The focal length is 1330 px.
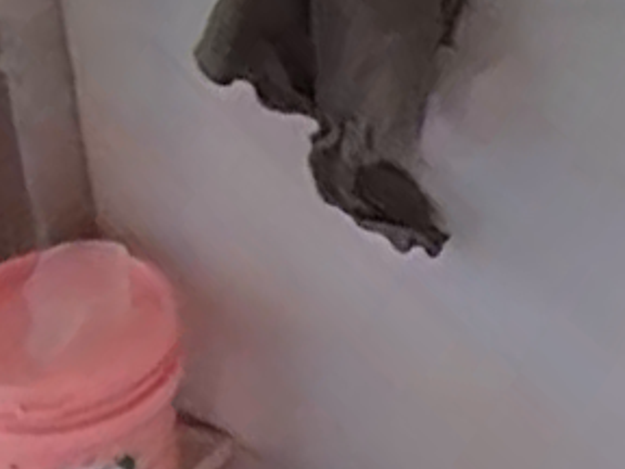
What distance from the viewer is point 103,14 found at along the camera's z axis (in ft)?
2.232

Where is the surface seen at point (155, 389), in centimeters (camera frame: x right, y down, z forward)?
(-7.5, 7.4, 63.8)

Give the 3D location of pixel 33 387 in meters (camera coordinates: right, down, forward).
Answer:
(-0.127, 0.070, 0.604)

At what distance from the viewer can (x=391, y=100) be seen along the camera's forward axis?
1.746 feet

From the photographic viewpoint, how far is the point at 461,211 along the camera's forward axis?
1.913ft

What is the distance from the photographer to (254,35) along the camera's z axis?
55.6cm

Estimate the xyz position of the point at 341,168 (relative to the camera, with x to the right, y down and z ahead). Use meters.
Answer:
(0.012, -0.028, 0.563)

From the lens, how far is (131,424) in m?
0.637

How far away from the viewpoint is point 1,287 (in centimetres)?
67.2

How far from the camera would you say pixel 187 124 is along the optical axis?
0.717m

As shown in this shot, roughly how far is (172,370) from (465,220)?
0.543 ft

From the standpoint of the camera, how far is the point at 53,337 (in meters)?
0.624

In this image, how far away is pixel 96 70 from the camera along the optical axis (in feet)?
2.296

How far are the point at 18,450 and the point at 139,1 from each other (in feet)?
0.763

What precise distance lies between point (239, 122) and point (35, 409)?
0.198 m

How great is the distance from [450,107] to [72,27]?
240mm
